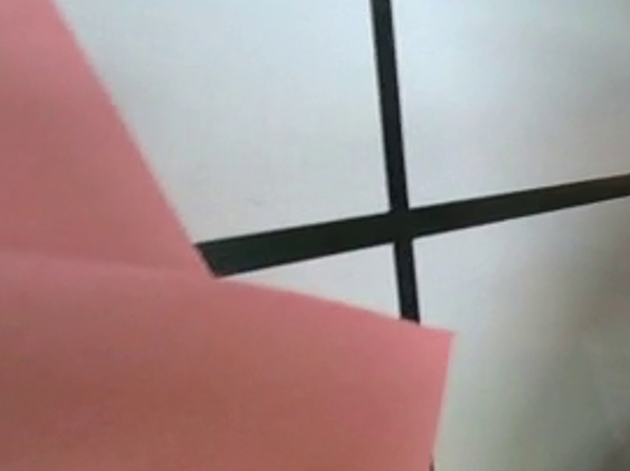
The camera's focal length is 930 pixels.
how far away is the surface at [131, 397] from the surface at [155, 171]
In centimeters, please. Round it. 2 cm
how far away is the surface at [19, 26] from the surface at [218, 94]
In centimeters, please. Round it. 2 cm
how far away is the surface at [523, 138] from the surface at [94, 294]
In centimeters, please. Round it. 7 cm
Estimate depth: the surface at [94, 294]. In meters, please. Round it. 0.09 m
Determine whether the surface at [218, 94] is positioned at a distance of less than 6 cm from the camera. no
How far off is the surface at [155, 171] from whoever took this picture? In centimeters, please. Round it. 9 cm
